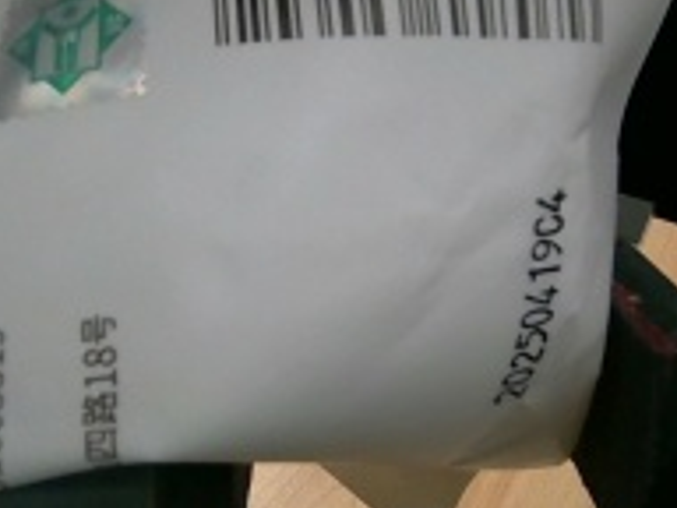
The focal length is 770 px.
depth to the spot at 583,499 (cm): 24.1
the spot at 541,478 depth (from camera) (cm): 24.7
the spot at 534,495 range from camera (cm): 24.1
lens-to-spot at 255,375 distance (cm): 6.5
distance between the spot at 255,375 and the spot at 583,499 (cm): 20.6
